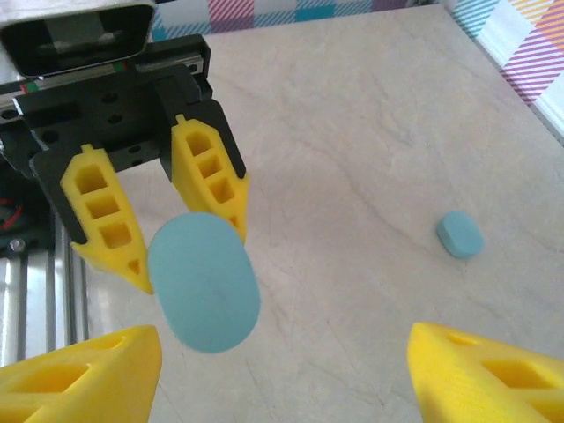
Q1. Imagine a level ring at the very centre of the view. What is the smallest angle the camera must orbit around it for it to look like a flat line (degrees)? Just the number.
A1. 61

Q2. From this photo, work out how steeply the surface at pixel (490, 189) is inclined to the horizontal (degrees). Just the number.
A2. 0

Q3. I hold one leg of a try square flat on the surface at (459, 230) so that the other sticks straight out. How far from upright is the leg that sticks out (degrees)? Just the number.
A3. 3

